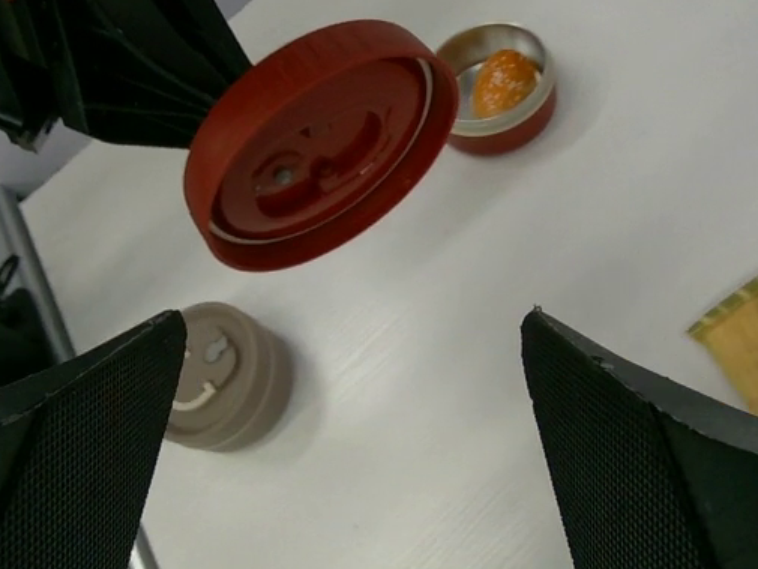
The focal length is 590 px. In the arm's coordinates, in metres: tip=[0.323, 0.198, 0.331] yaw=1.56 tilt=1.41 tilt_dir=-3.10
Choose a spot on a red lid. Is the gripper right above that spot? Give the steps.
Red lid: pixel (320, 140)
Going straight down, the gripper lands at: (501, 484)
Offset right in the picture ≈ -0.023 m
Offset up in the picture ≈ 0.086 m
Picture right, in the arm's axes = (cos(yaw), sin(yaw)) = (cos(1.56), sin(1.56)) = (0.011, 1.000)
Picture up, in the arm's axes = (-sin(yaw), cos(yaw)) = (-1.000, 0.011)
Move = offset right * picture right + offset up * picture up = -0.023 * (0.011, 1.000) + 0.086 * (-1.000, 0.011) = (-0.086, -0.022) m
Goal = tip + move = (0.323, 0.198) + (-0.086, -0.022) = (0.237, 0.176) m
Distance to move = sqrt((-0.086)^2 + (-0.022)^2) = 0.089 m
Lined up (within 0.02 m)? 0.089 >= 0.02, so no
